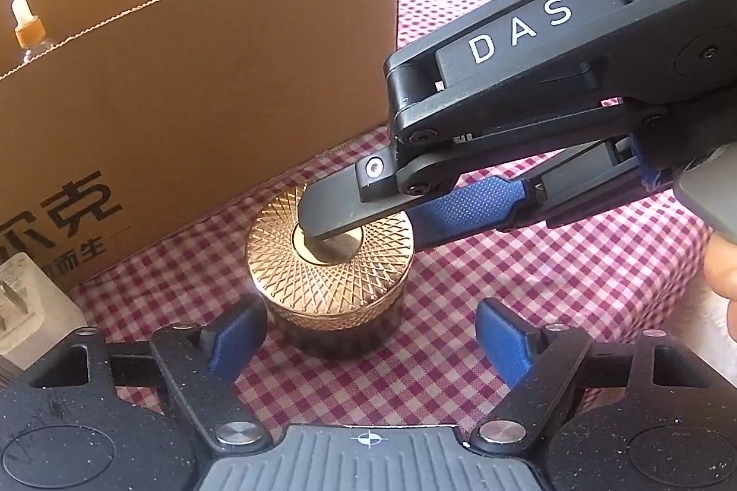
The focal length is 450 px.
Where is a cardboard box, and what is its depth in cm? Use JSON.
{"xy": [226, 31], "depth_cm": 15.5}
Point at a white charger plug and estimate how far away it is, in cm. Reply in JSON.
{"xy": [28, 313], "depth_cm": 12.5}
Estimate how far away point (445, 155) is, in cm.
10.7
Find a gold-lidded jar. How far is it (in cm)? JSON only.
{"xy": [332, 294], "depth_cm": 14.6}
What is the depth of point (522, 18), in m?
0.08
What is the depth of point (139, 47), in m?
0.14
